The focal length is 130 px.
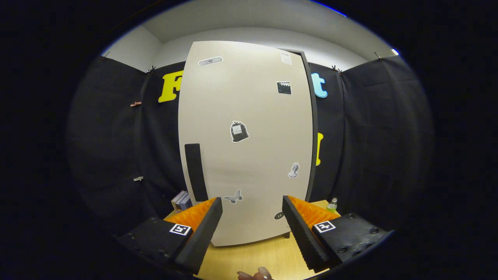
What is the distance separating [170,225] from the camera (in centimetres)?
6.2

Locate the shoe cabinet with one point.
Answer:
(249, 144)

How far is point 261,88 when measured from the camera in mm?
271

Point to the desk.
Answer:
[249, 258]

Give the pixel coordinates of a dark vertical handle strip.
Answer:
(196, 171)

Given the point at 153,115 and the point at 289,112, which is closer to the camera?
the point at 289,112

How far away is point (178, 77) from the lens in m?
0.725

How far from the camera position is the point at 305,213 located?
9.6 centimetres

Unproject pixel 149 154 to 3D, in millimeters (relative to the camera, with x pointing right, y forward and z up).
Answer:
(-792, 755, -85)

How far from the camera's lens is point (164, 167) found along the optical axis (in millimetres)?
781

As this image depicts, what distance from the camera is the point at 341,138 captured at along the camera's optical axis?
0.913 meters

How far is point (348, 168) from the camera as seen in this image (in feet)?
2.804

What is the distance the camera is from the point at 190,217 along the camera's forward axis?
3.55 inches

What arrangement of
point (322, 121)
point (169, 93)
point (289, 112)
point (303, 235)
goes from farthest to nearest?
point (322, 121) → point (169, 93) → point (289, 112) → point (303, 235)

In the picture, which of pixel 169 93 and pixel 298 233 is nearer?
pixel 298 233

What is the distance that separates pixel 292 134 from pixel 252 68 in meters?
0.215

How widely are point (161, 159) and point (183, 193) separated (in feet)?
1.363

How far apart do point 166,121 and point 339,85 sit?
1.496 meters

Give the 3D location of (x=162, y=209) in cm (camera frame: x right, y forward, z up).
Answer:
(-76.6, 75.3, -63.4)

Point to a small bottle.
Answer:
(332, 205)

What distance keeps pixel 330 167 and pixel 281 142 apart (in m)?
0.915
